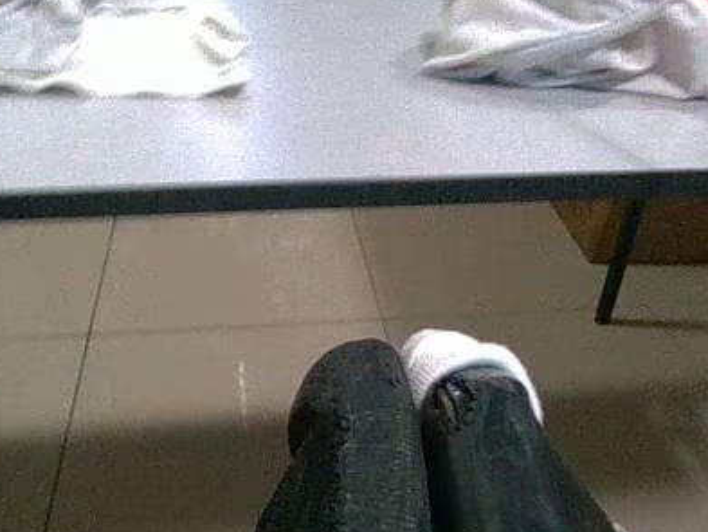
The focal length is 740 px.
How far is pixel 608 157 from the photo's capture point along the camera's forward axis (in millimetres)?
386

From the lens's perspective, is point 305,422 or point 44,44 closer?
point 305,422

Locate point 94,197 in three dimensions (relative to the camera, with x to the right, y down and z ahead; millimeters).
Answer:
(-117, -30, 334)

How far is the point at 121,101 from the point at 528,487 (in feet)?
1.265

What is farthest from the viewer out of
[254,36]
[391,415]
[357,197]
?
[254,36]

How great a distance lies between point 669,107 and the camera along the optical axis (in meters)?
0.446

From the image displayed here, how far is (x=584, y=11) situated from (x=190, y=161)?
25.1 centimetres

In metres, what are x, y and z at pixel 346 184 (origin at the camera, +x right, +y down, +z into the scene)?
(-0.003, -0.038, 0.351)

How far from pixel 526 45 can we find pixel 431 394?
1.305 feet

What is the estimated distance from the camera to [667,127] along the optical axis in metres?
0.421

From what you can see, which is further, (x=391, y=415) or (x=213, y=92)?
(x=213, y=92)

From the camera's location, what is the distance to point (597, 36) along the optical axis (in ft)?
1.439

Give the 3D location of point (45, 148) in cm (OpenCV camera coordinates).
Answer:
(-14.8, -5.6, 35.8)

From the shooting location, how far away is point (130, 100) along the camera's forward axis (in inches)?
16.10

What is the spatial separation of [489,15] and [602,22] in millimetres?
66

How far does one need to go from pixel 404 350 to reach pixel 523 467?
1.24 inches

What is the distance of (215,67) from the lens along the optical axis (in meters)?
0.441

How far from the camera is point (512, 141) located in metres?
0.395

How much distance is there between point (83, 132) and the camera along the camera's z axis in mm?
372

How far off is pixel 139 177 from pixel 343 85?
0.155 meters

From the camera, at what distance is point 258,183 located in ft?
1.133

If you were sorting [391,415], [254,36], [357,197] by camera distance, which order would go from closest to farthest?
1. [391,415]
2. [357,197]
3. [254,36]

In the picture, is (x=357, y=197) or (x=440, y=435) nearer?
(x=440, y=435)
